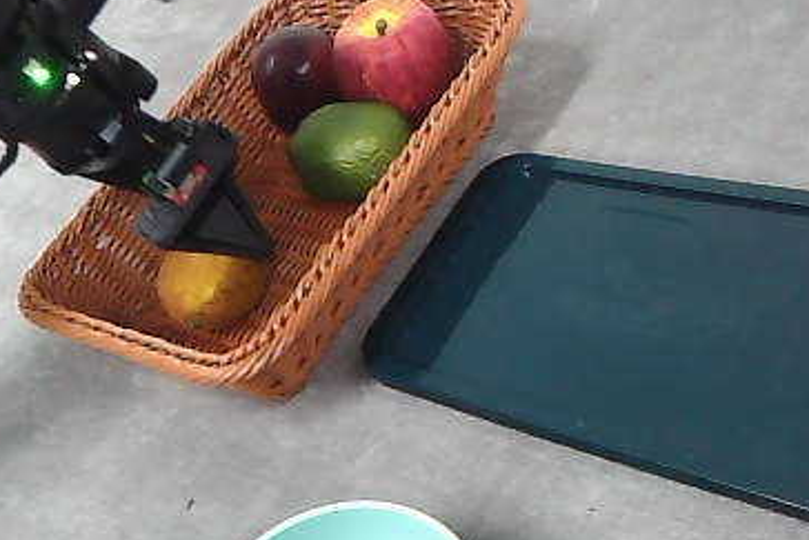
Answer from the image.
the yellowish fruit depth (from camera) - 53.2 cm
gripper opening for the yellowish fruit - 5.8 cm
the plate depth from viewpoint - 44.4 cm
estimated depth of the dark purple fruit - 58.9 cm
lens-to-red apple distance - 54.9 cm
